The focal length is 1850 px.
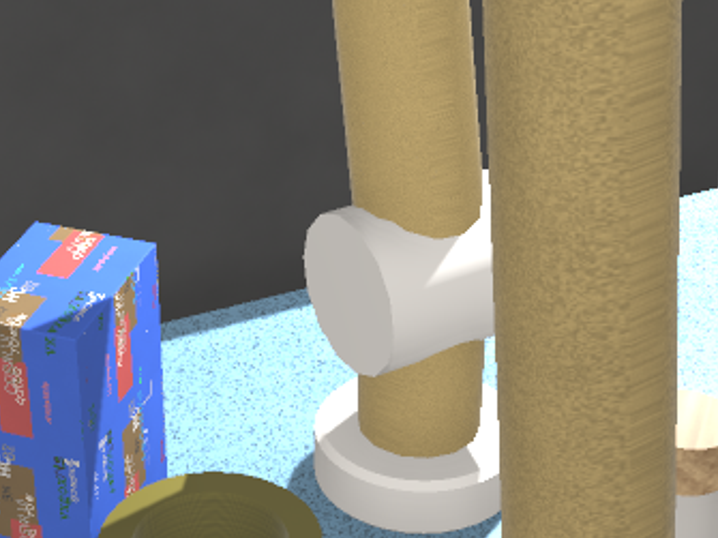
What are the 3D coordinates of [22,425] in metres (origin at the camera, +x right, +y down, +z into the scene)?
(-0.160, 0.075, 0.877)

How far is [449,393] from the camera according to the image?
95.8cm

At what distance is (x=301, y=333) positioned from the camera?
1.139 metres

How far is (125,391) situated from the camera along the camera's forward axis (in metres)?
0.911

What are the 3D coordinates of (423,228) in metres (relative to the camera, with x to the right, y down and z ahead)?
(0.031, -0.020, 0.912)

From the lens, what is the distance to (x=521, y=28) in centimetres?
38.2

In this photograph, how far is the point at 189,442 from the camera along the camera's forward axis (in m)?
1.042

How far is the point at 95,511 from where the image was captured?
0.900m

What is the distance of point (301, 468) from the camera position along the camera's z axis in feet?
3.358

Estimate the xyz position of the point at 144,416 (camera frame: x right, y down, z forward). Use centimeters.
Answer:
(-10.9, 7.6, 94.3)

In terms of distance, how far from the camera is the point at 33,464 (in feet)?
2.913

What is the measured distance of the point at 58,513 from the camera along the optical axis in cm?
89.9
